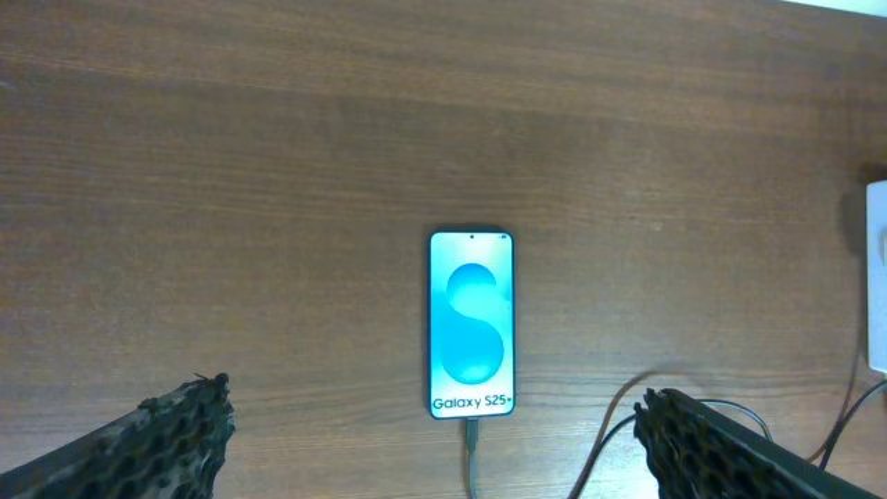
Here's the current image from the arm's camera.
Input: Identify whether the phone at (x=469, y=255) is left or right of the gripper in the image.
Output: Right.
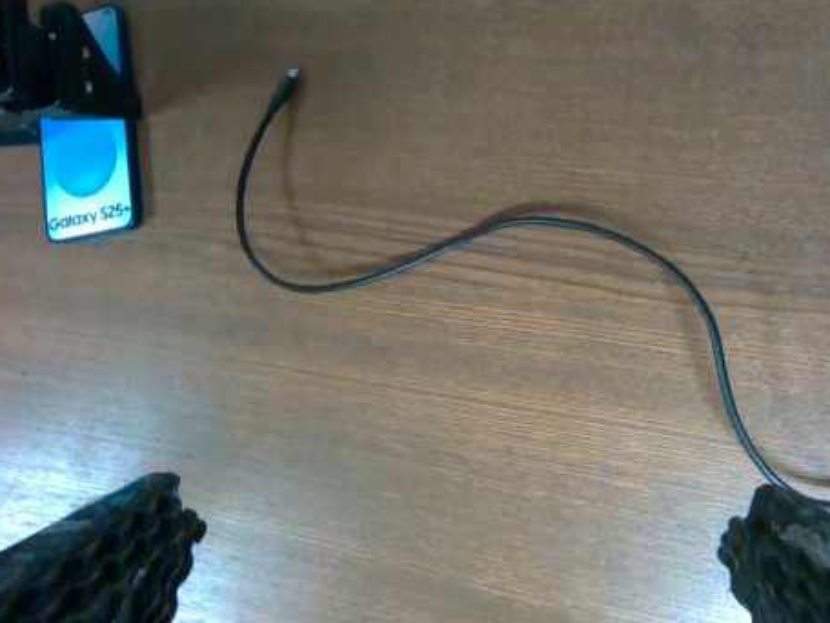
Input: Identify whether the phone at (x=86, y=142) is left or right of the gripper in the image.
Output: Left.
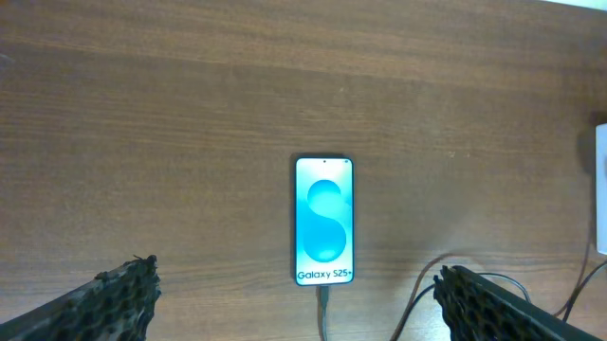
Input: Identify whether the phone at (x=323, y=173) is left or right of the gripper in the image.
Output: Right.
